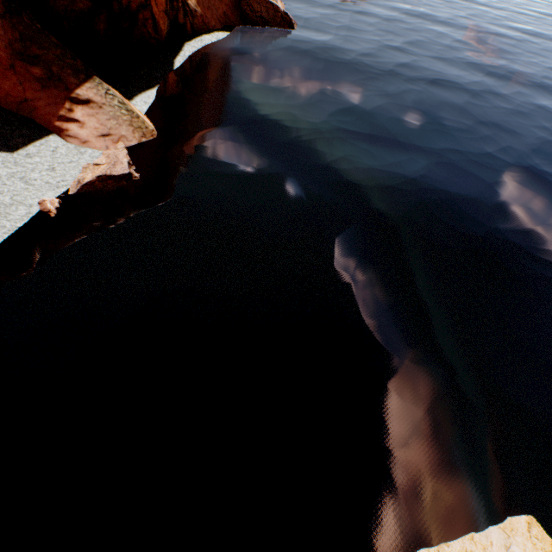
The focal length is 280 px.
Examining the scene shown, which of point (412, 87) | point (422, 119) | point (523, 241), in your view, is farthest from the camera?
point (412, 87)

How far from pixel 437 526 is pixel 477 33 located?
178 ft

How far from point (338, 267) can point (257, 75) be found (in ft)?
53.5

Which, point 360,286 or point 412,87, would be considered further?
point 412,87

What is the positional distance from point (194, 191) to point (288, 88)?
1206cm

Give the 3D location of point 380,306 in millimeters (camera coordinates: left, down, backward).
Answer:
(-3459, 1011, -9109)

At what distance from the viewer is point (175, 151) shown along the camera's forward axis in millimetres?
12430

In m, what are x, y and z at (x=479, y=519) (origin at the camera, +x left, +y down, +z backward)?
(-4.52, 5.42, -6.14)

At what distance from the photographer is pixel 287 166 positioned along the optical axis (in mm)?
12969

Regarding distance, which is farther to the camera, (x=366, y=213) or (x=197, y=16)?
(x=197, y=16)

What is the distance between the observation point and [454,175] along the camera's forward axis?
574 inches

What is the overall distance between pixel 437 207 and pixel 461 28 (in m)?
42.4

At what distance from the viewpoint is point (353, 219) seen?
1144 cm

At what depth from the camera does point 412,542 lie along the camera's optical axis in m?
5.77

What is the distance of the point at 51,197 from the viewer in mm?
9773

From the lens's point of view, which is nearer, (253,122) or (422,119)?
(253,122)

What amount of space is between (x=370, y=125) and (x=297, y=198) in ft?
29.3

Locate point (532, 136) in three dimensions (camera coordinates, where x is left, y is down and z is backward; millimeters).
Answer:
(-17766, -9644, -19109)

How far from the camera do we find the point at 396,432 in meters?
6.95

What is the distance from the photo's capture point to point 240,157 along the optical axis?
12.9m

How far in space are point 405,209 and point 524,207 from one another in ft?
22.2

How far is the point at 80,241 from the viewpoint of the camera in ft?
29.3

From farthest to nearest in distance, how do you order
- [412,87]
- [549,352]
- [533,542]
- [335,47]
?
[335,47] → [412,87] → [549,352] → [533,542]
